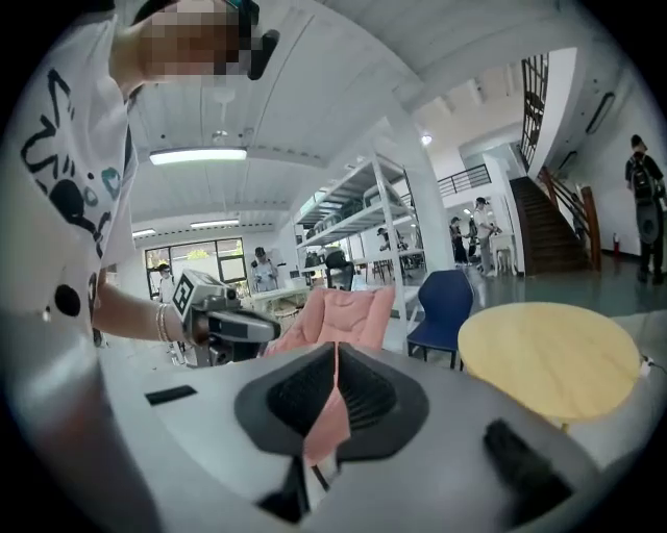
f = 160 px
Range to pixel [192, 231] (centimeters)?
Its depth is about 393.4 centimeters.
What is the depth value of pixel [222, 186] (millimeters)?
2499 millimeters or so.
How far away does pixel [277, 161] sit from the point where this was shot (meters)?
That's 2.055 meters.
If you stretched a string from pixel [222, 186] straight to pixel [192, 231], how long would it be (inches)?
My estimate is 111.6 inches.
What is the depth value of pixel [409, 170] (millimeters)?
Maybe 1362 millimeters.
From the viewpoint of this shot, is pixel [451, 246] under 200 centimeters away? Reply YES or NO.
YES
